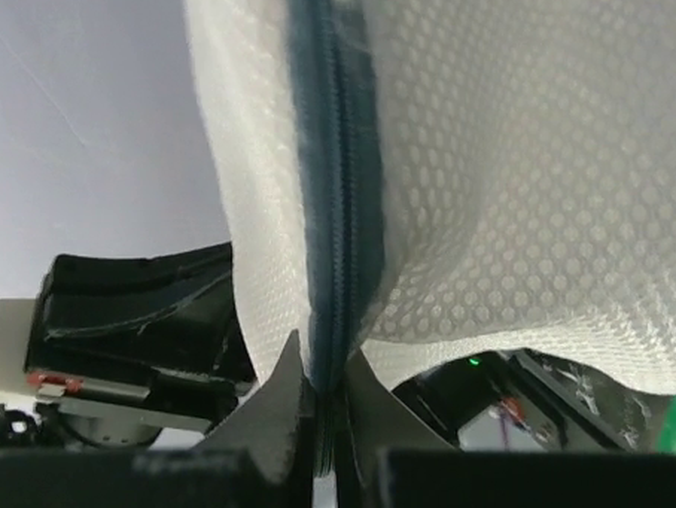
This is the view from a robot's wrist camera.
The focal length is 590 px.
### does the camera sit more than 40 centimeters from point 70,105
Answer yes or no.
Yes.

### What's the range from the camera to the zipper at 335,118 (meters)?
0.113 meters.

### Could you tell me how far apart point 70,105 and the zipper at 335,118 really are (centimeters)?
52.7 centimeters.

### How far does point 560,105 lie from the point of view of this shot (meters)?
0.147 meters.

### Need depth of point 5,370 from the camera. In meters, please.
0.244 meters.

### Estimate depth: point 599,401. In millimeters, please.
417 millimeters.

